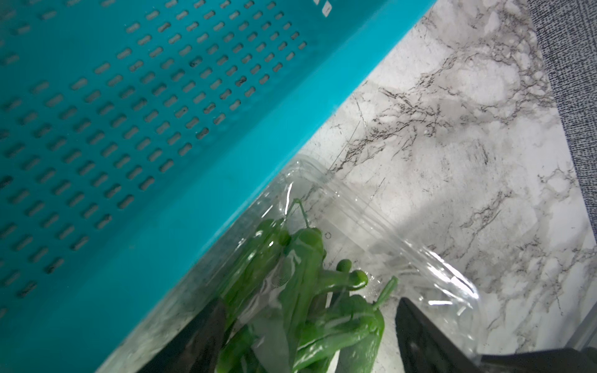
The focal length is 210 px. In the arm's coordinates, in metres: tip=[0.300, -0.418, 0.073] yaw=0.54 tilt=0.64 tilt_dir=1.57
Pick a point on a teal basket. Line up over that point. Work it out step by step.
Teal basket: at (129, 129)
Spot straight below the gripper: (275, 270)
Error right in the image ≈ -0.089 m
Error up in the image ≈ 0.085 m
Image right, in the arm's axes = (cos(yaw), sin(yaw)) = (cos(0.54), sin(0.54)) = (0.858, 0.514)
Image up, in the arm's axes = (-sin(yaw), cos(yaw)) = (-0.514, 0.858)
Move = error right · image right + error up · image up = -0.089 · (0.858, 0.514) + 0.085 · (-0.514, 0.858) = (-0.120, 0.027) m
Goal = tip + move = (0.300, -0.418) + (-0.120, 0.027) = (0.180, -0.391) m
Length of the move = √((-0.120)² + 0.027²) = 0.123 m
Lined up before the move (within 0.02 m)? 0.123 ≥ 0.02, so no
